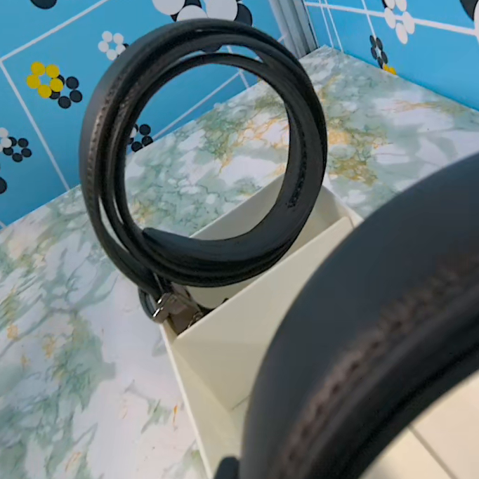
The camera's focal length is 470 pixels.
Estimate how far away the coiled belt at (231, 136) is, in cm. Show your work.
True span ≈ 13.5 cm
Opposite edges: (90, 220), (313, 88)
Span in the image = √((313 − 90)² + (220 − 88)²) = 259 px
Depth = focal length × true span / span in the image = 470 × 13.5 / 259 = 24.5 cm
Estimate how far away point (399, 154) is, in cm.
41.0
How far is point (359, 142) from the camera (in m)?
0.45
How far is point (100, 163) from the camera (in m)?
0.22
